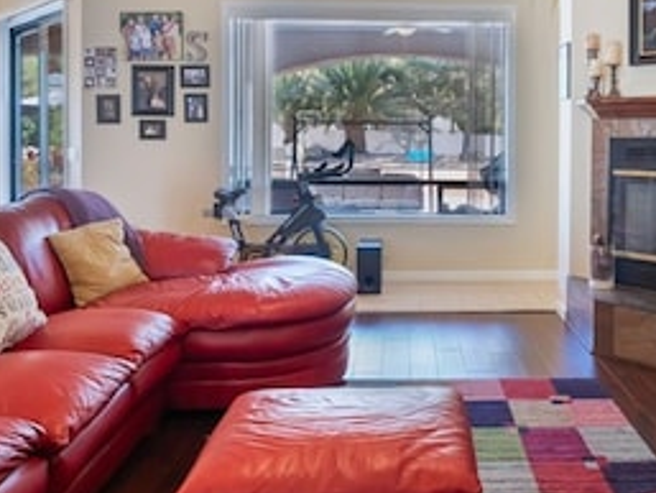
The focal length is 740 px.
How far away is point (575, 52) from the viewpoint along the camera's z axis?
14.1 ft

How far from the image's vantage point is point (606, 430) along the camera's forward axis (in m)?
3.06

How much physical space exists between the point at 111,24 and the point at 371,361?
3489mm

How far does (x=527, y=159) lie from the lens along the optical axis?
5.86 metres

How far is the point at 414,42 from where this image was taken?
19.4 feet

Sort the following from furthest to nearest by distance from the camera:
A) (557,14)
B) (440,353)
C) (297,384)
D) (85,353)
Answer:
(557,14) → (440,353) → (297,384) → (85,353)

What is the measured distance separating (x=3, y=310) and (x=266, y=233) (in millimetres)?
3300

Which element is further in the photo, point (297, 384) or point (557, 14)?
point (557, 14)

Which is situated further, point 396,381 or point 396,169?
point 396,169

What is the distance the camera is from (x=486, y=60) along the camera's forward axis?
228 inches

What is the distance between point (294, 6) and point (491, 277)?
8.83ft

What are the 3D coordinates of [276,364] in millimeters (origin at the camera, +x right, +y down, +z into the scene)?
(-199, 494, 3402)

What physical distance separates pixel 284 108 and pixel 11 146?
305 cm

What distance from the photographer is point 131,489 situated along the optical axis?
9.39 ft

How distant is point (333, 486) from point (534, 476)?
3.75 feet

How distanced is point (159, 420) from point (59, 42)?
444 centimetres

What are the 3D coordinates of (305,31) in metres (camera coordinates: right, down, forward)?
(-0.17, -1.76, 5.94)

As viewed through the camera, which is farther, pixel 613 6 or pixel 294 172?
pixel 294 172

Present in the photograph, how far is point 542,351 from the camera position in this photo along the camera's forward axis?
419cm

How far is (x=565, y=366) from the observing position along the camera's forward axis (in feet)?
12.8

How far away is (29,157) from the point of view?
741cm

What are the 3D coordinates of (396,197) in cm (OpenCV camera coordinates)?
(60, -42, 617)

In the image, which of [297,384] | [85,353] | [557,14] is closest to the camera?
[85,353]
